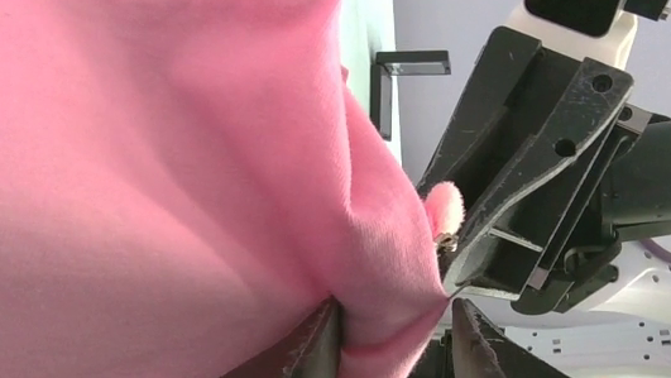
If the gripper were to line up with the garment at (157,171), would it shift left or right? For the garment, it's left.
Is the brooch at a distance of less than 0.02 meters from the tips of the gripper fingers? No.
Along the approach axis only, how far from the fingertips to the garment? Around 0.016 meters to go.
